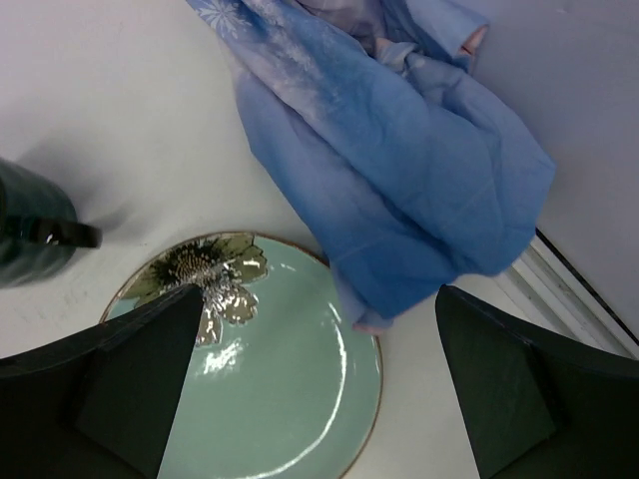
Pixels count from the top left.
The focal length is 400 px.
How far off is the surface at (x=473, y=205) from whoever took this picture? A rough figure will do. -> Looks like 24cm.
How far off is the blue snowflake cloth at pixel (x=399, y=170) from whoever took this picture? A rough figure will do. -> Looks like 25cm.
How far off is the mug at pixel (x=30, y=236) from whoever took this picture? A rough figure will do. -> Looks like 22cm.
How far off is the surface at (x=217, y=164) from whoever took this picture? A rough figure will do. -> Looks like 30cm.
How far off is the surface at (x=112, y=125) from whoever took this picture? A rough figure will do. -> Looks like 30cm.
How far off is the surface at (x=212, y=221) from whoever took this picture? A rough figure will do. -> Looks like 30cm.
